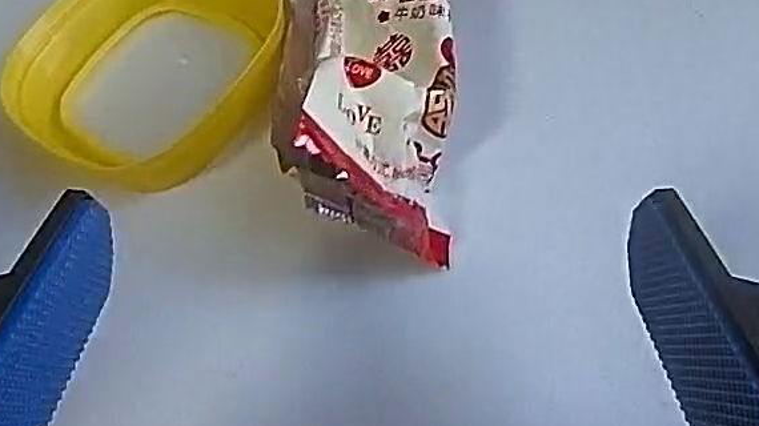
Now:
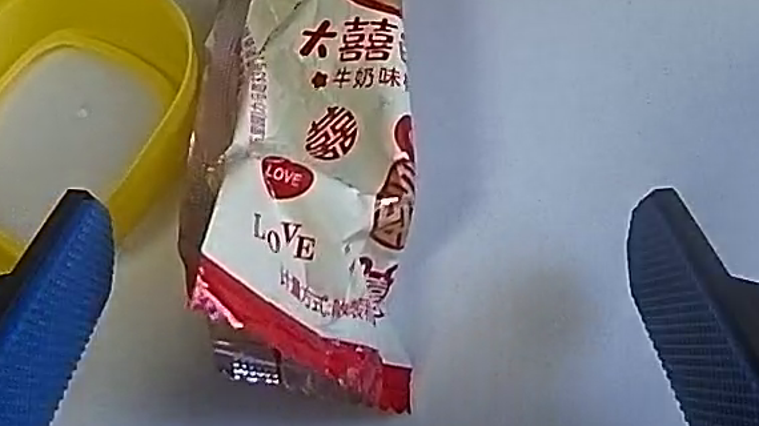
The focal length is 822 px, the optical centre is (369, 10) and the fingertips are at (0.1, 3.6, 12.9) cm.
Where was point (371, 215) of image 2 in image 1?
[422, 103]
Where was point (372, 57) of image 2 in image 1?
out of view
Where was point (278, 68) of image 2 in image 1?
[351, 10]
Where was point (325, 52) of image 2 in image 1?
out of view
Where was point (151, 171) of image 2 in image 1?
[241, 99]
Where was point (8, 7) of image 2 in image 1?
out of view
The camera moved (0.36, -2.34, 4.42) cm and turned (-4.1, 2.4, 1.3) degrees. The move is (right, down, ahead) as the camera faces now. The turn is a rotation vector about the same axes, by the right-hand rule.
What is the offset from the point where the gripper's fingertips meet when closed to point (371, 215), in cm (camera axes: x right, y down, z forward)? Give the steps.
Same point in image 1: (422, 103)
Lens distortion: small
Without the rotation = (422, 103) rotated by (4.1, -2.4, -1.3) degrees = (389, 43)
Parallax in y = 43 - 215 = -172 px
Pixels from centre = 43 - 10 = 33 px
Depth = (focal length * move down - pixels from centre * move ahead) / parallax = (822 * (-2.34) - 33 * 4.42) / (-172) = (-1923.48 - 145.86) / (-172) = -2069.34 / (-172) = 12.0 cm
Right of the camera = (x - centre x) * depth / focal length = (371 - 369) * 12.0 / 822 = 0.0 cm
Down from the camera = (y - centre y) * depth / focal length = (215 - 10) * 12.0 / 822 = 3.0 cm
From the fingertips = (right, down, depth) - fingertips = (0.0, 3.0, 12.0) - (0.1, 3.6, 12.9) = (-0.1, -0.6, -0.9) cm
Between the fingers? yes
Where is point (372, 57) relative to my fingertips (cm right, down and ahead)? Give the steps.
Same point in image 1: out of view, so can't triangulate
Depth ~ 13.4 cm
Right of the camera = (x - centre x) * depth / focal length = (372 - 369) * 13.4 / 822 = 0.0 cm
Down from the camera = (y - centre y) * depth / focal length = (57 - 10) * 13.4 / 822 = 0.8 cm
From the fingertips = (right, down, depth) - fingertips = (0.0, 0.8, 13.4) - (0.1, 3.6, 12.9) = (-0.1, -2.8, 0.5) cm
Between the fingers? no
